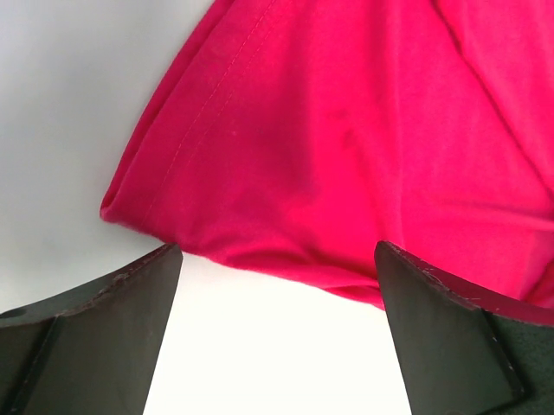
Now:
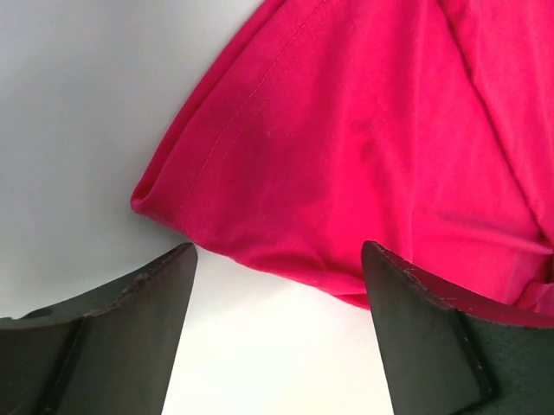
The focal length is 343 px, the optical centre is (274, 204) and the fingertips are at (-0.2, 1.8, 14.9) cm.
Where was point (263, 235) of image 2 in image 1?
[238, 234]
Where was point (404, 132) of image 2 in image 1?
[384, 118]
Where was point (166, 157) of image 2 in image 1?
[128, 166]
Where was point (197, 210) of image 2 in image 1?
[166, 214]
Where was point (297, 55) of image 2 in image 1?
[258, 49]
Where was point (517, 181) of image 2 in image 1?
[527, 157]
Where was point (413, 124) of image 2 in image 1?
[393, 108]
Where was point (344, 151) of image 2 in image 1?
[320, 143]
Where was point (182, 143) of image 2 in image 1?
[143, 151]
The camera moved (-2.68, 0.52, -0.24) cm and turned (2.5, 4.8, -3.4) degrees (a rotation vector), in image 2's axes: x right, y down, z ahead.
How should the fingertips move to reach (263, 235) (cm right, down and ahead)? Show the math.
In image 1: (238, 234)
Lens distortion: small
With the camera's turn undone = (238, 234) rotated by (-2.5, -4.8, 3.4) degrees = (206, 247)
Shift in x = 206 − 263 = -57 px
Pixels from centre = 206 − 274 = -68 px
Depth = (focal length × move right − pixels from centre × move ahead) ÷ shift = (343 × (-2.68) − (-68) × (-0.24)) ÷ (-57) = (-919.24 − 16.32) ÷ (-57) = -935.56 ÷ (-57) = 16.4 cm
Right of the camera = (x − centre x) × depth ÷ focal length = (263 − 274) × 16.4 ÷ 343 = -0.5 cm
Down from the camera = (y − centre y) × depth ÷ focal length = (235 − 204) × 16.4 ÷ 343 = 1.5 cm
From the fingertips = (right, down, depth) − fingertips = (-0.5, 1.5, 16.4) − (-0.2, 1.8, 14.9) = (-0.3, -0.3, 1.5) cm
Would the fingertips close on that exact spot? maybe
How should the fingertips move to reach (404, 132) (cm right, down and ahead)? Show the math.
In image 1: (384, 118)
Lens distortion: small
With the camera's turn undone = (384, 118) rotated by (-2.5, -4.8, 3.4) degrees = (356, 141)
Shift in x = 356 − 404 = -48 px
Pixels from centre = 356 − 274 = 82 px
Depth = (focal length × move right − pixels from centre × move ahead) ÷ shift = (343 × (-2.68) − 82 × (-0.24)) ÷ (-48) = (-919.24 − (-19.68)) ÷ (-48) = -899.56 ÷ (-48) = 18.7 cm
Right of the camera = (x − centre x) × depth ÷ focal length = (404 − 274) × 18.7 ÷ 343 = 7.1 cm
Down from the camera = (y − centre y) × depth ÷ focal length = (132 − 204) × 18.7 ÷ 343 = -3.9 cm
From the fingertips = (right, down, depth) − fingertips = (7.1, -3.9, 18.7) − (-0.2, 1.8, 14.9) = (7.3, -5.7, 3.8) cm
Would the fingertips close on that exact spot? no
